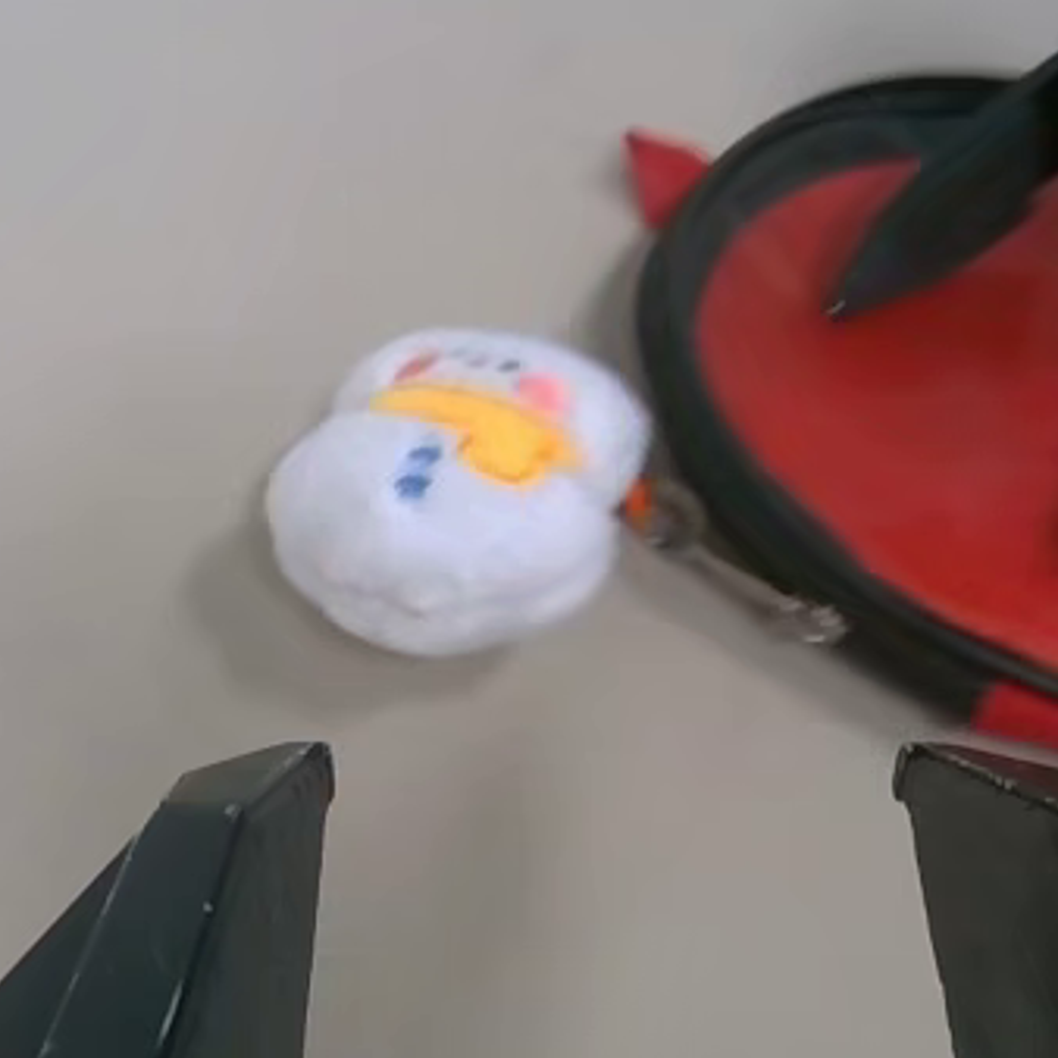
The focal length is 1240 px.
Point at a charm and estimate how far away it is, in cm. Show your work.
Location: (461, 496)
Edge pixels: (291, 445), (619, 539)
Span in the image = sqrt((619 - 291)^2 + (539 - 445)^2) = 341 px
Actual span ≈ 5.4 cm
Distance from the camera = focal length * actual span / span in the image = 1240 * 5.4 / 341 = 19.6 cm
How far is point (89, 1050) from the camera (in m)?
0.06
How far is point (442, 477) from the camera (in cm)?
18.7
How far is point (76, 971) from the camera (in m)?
0.07
